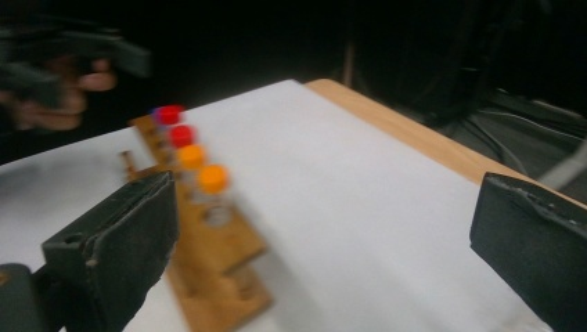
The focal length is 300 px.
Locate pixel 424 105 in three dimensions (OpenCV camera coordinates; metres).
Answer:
(0.670, -0.304, 1.531)

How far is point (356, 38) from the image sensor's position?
58.56 inches

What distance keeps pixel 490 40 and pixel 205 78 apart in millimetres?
1324

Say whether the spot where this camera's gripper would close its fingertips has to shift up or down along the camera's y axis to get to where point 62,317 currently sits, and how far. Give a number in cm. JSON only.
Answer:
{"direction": "down", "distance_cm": 2.2}

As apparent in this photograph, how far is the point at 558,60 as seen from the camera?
159.7 cm

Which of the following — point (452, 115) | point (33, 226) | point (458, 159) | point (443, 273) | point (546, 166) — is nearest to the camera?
point (443, 273)

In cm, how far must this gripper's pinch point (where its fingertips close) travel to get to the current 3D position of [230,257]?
11.6

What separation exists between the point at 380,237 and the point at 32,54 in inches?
14.09

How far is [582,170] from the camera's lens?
4.312 ft

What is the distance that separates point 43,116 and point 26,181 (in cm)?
17.1

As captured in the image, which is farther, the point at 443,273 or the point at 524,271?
the point at 443,273

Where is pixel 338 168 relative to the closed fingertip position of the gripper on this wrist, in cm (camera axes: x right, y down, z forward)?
(5.3, -0.3, 29.5)

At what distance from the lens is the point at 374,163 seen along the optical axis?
413mm

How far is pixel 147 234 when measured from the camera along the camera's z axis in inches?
2.83

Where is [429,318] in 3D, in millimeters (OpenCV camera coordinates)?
(115, 129, 250)

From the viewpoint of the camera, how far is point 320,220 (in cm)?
33.6

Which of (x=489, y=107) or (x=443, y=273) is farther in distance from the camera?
(x=489, y=107)

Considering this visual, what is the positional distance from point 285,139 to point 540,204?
0.408m

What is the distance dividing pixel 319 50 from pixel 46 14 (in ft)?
4.608

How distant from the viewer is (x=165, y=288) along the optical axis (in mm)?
276

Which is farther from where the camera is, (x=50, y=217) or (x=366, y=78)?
(x=366, y=78)

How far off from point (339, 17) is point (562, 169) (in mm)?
1209

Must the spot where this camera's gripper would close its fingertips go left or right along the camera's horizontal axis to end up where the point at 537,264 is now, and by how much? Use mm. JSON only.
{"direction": "right", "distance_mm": 46}

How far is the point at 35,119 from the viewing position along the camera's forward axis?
0.293m

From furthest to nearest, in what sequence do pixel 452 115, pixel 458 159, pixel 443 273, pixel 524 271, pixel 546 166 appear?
pixel 452 115 > pixel 546 166 > pixel 458 159 > pixel 443 273 > pixel 524 271

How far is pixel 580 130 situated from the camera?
1563 mm

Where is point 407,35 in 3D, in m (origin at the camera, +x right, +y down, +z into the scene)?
(0.517, -0.587, 1.348)
